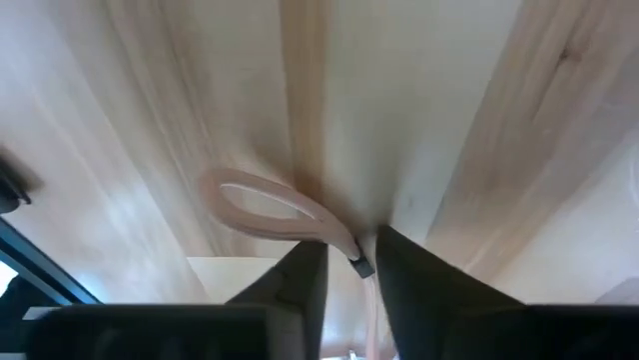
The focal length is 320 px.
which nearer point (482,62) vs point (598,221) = point (482,62)
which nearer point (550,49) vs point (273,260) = point (550,49)
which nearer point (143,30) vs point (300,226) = point (143,30)
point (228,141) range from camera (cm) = 7.9
